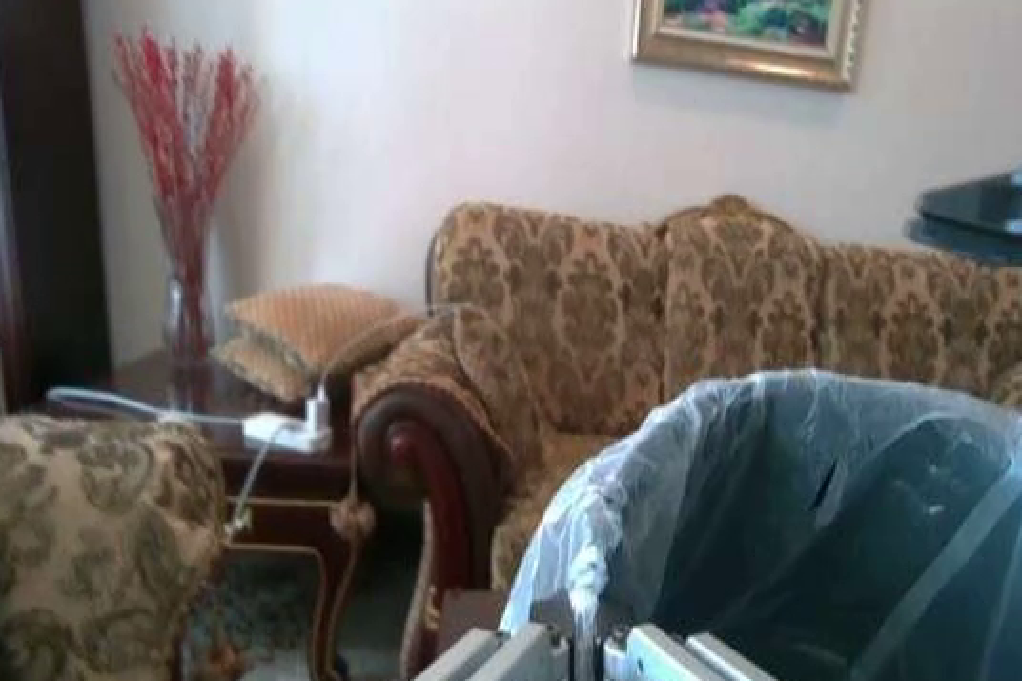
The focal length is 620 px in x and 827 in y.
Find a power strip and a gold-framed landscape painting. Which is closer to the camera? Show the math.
Power strip: pixel (271, 428), depth ≈ 150.7 cm
Gold-framed landscape painting: pixel (763, 12), depth ≈ 220.6 cm
Comparison: 150.7 < 220.6
Closer: power strip
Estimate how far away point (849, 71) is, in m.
2.257
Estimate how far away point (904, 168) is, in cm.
235.2
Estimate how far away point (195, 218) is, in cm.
198.6
